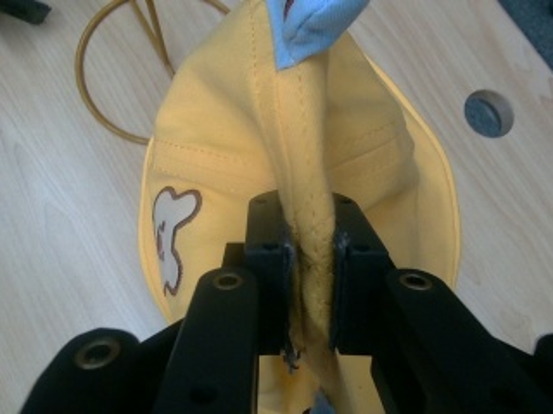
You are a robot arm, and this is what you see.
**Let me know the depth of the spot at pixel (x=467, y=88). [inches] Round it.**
14 inches

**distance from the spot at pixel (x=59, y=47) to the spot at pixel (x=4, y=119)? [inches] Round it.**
3 inches

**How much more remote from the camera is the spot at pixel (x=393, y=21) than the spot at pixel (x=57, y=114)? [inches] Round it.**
2 inches

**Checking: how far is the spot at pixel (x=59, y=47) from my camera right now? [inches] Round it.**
13 inches

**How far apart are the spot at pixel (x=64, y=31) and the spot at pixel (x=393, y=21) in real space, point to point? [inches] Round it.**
12 inches

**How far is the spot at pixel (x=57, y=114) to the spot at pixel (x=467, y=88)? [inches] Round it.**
15 inches

